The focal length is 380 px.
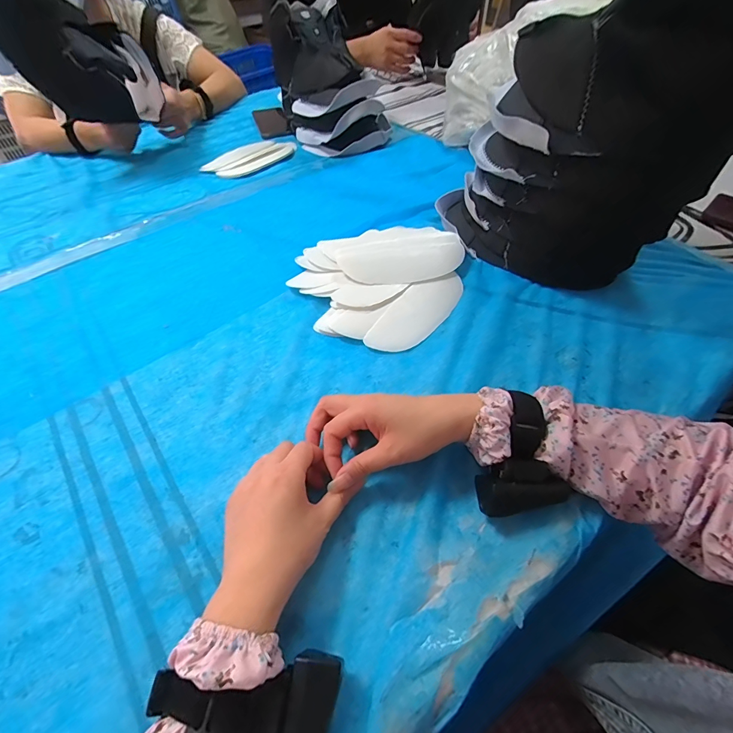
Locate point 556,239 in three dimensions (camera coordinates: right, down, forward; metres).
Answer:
(0.229, -0.154, 0.458)

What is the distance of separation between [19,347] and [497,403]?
0.55 metres

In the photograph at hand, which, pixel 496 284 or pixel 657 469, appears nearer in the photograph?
pixel 657 469

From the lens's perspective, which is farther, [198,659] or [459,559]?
[459,559]

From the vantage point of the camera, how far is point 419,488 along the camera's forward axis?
13.45 inches

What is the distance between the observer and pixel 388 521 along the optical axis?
32.4 centimetres

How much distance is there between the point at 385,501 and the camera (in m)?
0.33

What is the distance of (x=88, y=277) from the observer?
1.759 ft

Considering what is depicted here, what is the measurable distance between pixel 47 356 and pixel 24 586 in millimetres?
262

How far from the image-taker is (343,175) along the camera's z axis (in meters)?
0.70

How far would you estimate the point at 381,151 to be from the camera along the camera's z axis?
75.7 cm

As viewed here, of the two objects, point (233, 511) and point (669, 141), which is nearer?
point (233, 511)

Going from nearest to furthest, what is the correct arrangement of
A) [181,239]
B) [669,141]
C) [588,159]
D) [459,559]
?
[459,559], [669,141], [588,159], [181,239]

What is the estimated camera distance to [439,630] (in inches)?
10.78

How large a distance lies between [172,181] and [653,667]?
910mm

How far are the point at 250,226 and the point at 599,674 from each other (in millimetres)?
674

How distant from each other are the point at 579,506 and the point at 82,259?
2.340 feet

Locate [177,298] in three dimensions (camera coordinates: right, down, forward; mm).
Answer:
(-253, -91, 508)

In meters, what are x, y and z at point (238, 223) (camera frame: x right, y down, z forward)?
(-0.206, -0.231, 0.611)

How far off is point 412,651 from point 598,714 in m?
0.20

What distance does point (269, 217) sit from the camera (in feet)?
2.03

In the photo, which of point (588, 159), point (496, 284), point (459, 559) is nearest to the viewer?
point (459, 559)

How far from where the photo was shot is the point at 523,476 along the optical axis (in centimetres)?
30.5
